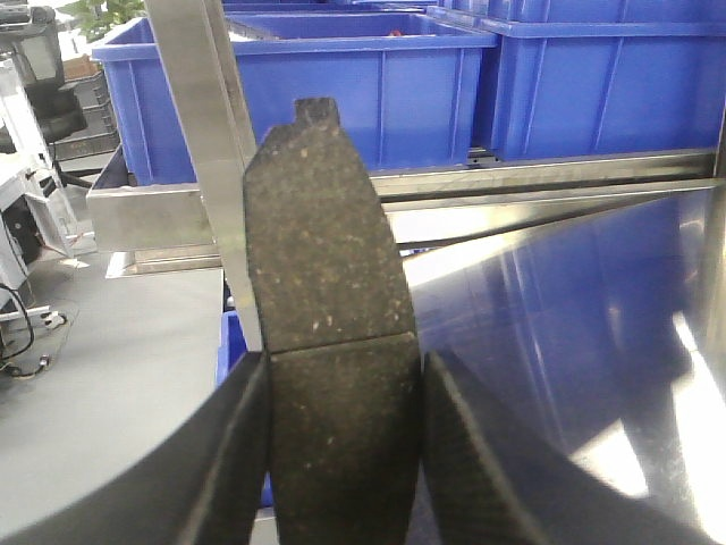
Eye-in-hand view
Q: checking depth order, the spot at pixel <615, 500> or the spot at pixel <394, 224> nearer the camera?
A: The spot at pixel <615, 500>.
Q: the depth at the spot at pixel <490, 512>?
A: 7.3 cm.
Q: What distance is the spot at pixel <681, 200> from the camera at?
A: 67.9 cm.
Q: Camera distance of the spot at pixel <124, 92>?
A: 62.8 cm.
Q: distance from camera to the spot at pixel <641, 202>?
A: 69.0 cm.
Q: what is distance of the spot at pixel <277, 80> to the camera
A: 65.7 cm.
